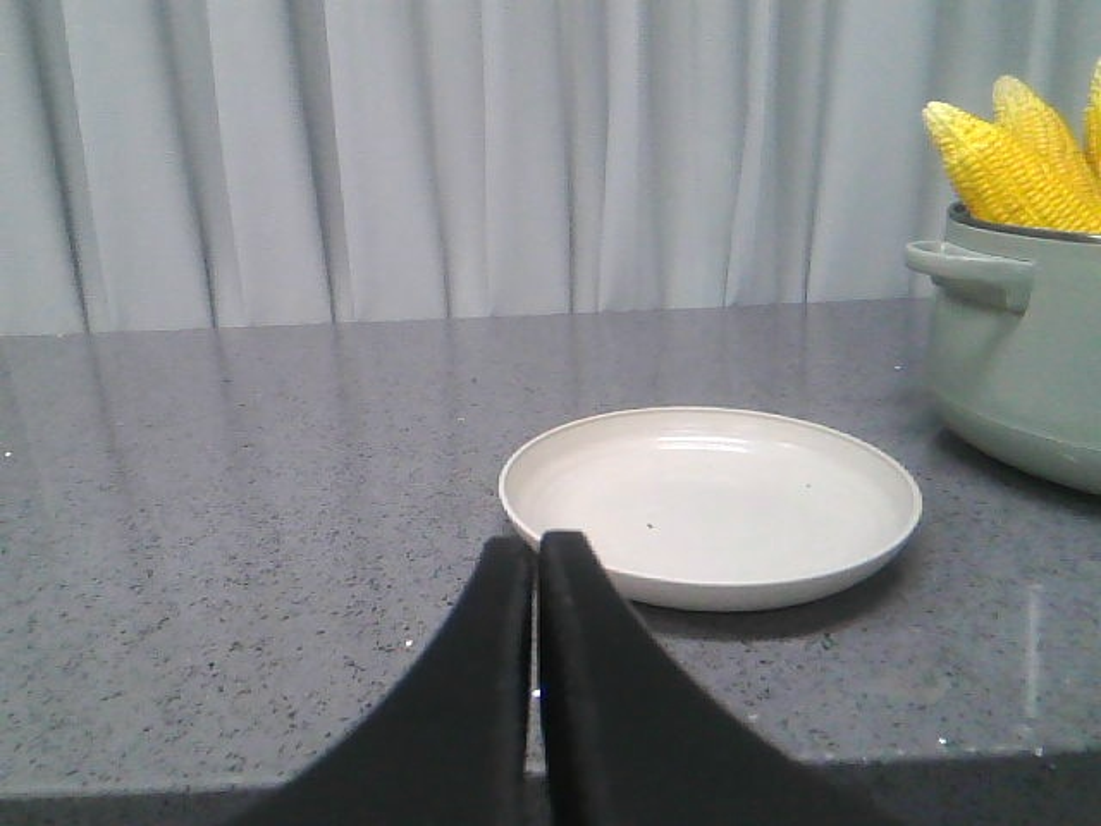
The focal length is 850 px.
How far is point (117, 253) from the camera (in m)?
0.86
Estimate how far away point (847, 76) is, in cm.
81.7
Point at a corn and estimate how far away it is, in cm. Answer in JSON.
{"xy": [1017, 155], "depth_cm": 45.4}
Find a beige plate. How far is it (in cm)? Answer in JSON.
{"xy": [709, 503], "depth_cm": 43.3}
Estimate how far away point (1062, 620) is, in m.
0.34
